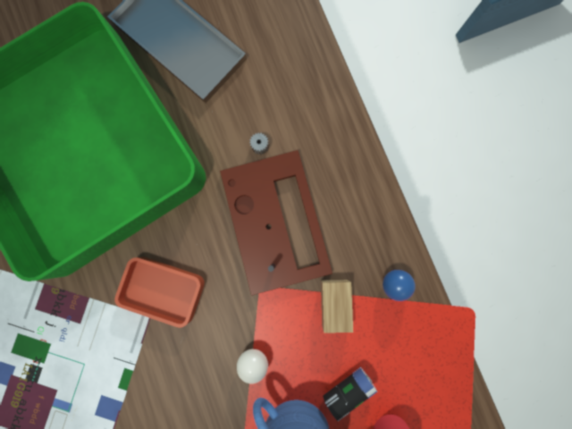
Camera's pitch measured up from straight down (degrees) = 6°
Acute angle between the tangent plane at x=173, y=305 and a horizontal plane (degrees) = 0°
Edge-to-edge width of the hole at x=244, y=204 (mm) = 27 millimeters
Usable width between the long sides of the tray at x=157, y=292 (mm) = 60 millimeters
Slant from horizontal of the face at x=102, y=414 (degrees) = 0°
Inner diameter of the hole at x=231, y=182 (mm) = 11 millimeters
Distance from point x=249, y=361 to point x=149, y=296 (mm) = 163 millimeters
